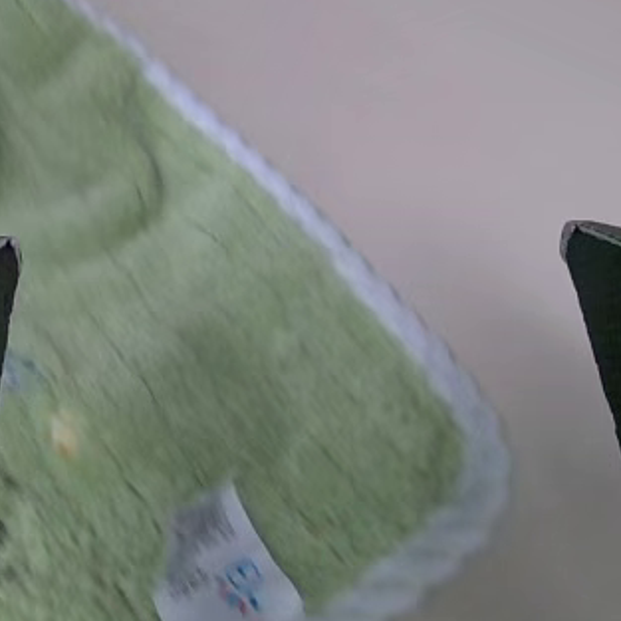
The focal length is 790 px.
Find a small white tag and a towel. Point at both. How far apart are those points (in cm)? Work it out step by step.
Small white tag: pixel (223, 594), depth ≈ 14.1 cm
Towel: pixel (207, 344), depth ≈ 17.5 cm
Difference in the image plane ≈ 4.0 cm
Depth difference = 17.5 − 14.1 = 3.4 cm
Distance = √(difference in the image plane² + depth difference²) = √(4.0² + 3.4²) = 5.2 cm
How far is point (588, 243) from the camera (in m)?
0.098
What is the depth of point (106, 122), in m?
0.207
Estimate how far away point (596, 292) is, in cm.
9.5
